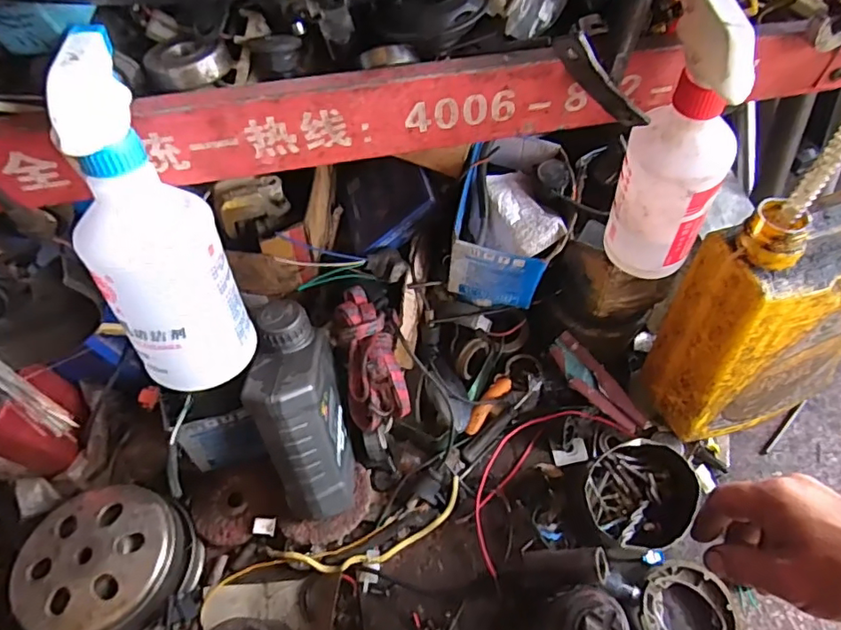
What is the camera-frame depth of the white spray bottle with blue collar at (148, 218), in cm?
33.0
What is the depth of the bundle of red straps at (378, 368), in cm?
57.4
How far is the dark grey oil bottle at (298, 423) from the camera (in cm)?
53.1
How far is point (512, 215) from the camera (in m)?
0.55
